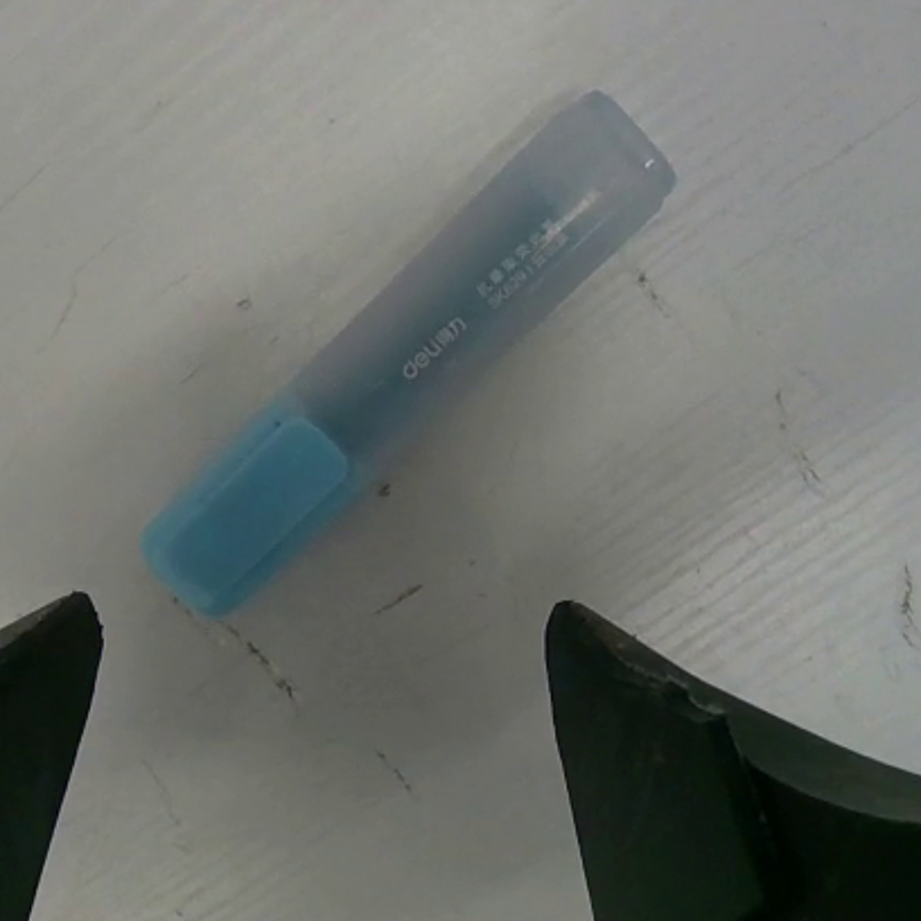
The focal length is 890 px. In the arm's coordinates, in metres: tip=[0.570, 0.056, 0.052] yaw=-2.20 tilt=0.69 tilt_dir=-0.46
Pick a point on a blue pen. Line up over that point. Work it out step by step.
Blue pen: at (590, 179)
Going straight down, the gripper lands at: (349, 574)
Offset right in the image: about 0.043 m
Offset up in the image: about 0.075 m
Image right, in the arm's axes = (cos(yaw), sin(yaw)) = (cos(-2.20), sin(-2.20)) = (-0.589, -0.808)
Image up, in the arm's axes = (-sin(yaw), cos(yaw)) = (0.808, -0.589)
Move = offset right * image right + offset up * image up = 0.043 * (-0.589, -0.808) + 0.075 * (0.808, -0.589) = (0.035, -0.079) m
New position = tip + move = (0.570, 0.056) + (0.035, -0.079) = (0.605, -0.023) m
Distance to move = sqrt(0.035^2 + (-0.079)^2) = 0.086 m
Lined up before the move (within 0.02 m)? 0.086 >= 0.02, so no
